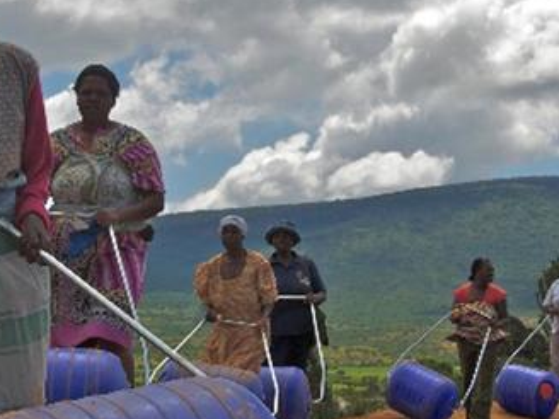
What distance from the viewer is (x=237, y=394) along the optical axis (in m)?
2.75

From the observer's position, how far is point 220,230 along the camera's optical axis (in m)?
8.86

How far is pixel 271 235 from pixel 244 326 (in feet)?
5.90

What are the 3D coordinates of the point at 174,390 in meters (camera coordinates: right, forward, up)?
(-0.24, 2.69, -0.42)

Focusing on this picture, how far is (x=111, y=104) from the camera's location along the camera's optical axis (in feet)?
19.2

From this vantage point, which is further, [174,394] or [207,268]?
[207,268]

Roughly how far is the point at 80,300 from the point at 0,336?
2.20 metres

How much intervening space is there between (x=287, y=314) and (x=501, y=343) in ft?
8.09

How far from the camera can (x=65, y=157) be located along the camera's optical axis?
228 inches

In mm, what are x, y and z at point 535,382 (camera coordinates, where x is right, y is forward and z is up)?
(2827, 12894, -1909)

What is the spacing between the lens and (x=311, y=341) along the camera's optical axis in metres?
10.2

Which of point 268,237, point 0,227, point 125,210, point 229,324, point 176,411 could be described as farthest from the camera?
point 268,237

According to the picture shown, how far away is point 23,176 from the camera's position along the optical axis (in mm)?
3655

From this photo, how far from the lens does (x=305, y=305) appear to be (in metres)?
10.1

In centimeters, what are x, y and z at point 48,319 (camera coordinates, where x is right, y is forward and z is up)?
(-73, 365, -35)

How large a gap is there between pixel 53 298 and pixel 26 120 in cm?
221

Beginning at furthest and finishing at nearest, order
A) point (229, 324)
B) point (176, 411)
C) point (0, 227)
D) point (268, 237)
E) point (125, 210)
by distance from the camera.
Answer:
point (268, 237), point (229, 324), point (125, 210), point (0, 227), point (176, 411)

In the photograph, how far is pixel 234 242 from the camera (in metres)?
8.62

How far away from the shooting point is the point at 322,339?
10.4 m

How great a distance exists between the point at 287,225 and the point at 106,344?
14.9 ft

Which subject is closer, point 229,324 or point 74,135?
point 74,135

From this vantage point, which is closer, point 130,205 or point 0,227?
point 0,227

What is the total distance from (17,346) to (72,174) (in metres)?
2.26
